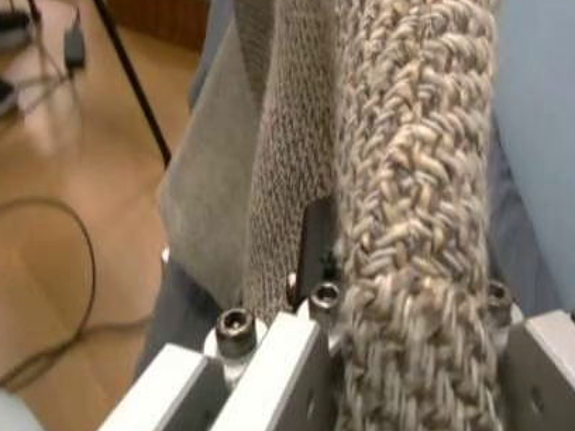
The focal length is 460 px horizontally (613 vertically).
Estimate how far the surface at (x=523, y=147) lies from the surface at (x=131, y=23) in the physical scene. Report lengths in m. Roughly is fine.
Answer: Around 1.3 metres.
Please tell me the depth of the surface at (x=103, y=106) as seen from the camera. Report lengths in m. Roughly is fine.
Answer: Around 1.4 metres.
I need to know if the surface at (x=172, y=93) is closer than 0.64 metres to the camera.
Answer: No.
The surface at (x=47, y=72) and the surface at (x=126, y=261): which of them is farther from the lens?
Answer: The surface at (x=47, y=72).
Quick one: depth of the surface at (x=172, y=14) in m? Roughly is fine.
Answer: Around 1.5 metres.
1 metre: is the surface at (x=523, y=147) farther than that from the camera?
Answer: No.
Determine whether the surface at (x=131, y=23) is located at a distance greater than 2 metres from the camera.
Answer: No.
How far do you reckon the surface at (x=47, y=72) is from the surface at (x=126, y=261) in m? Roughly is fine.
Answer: Around 0.6 metres.
